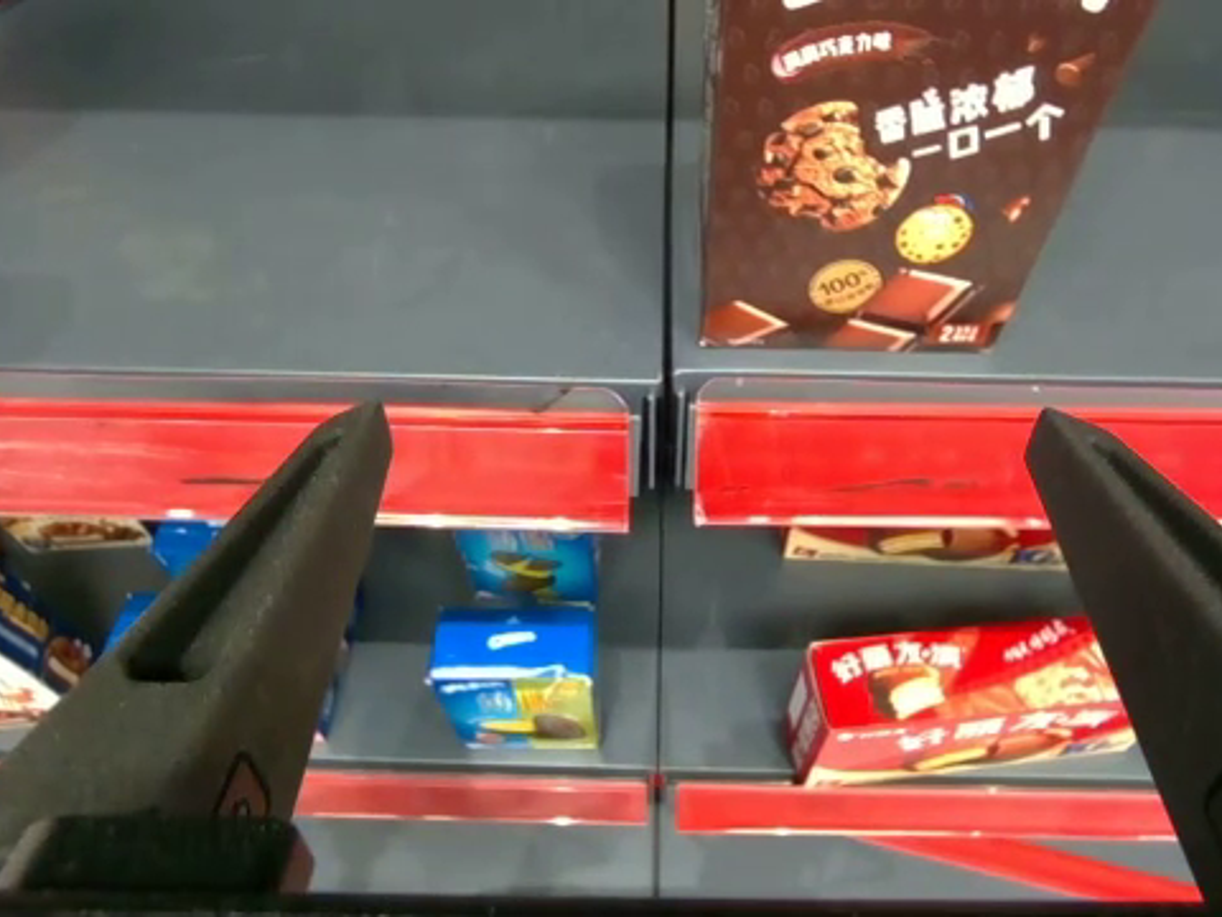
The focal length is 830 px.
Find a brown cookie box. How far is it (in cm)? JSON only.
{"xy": [968, 85], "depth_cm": 18.3}
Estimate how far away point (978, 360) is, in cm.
25.0
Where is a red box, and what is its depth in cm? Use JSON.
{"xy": [922, 701], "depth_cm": 49.8}
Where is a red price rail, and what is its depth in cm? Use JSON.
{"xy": [821, 454], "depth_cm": 25.1}
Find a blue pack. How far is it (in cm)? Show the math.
Position in the image: (515, 658)
Opposite edges: (428, 677), (591, 677)
Span in pixels = 591 − 428 = 163 px
Physical span ≈ 9.8 cm
Depth = focal length × physical span / span in pixels = 830 × 9.8 / 163 = 49.9 cm
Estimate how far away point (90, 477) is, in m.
0.259
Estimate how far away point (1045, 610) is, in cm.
65.0
